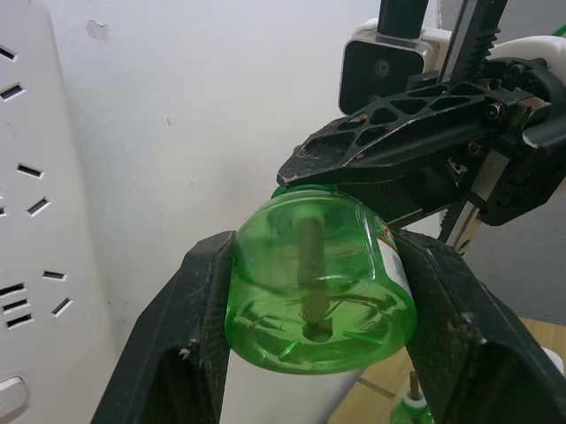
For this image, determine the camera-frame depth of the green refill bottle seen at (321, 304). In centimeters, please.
About 7.4 centimeters from the camera.
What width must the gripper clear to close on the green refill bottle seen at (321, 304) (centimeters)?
Maybe 3.8 centimeters.
